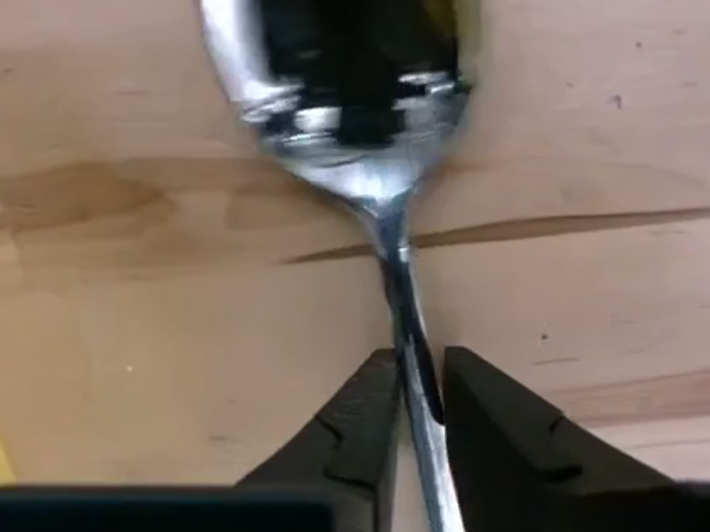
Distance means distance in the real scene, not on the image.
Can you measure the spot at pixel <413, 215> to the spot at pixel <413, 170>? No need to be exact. Around 0.01 m.
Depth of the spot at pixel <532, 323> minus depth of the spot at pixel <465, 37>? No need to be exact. Around 0.02 m.
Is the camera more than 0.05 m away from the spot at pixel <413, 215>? Yep.
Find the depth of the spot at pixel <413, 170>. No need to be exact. Around 0.09 m.
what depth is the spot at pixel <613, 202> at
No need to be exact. Around 0.10 m.
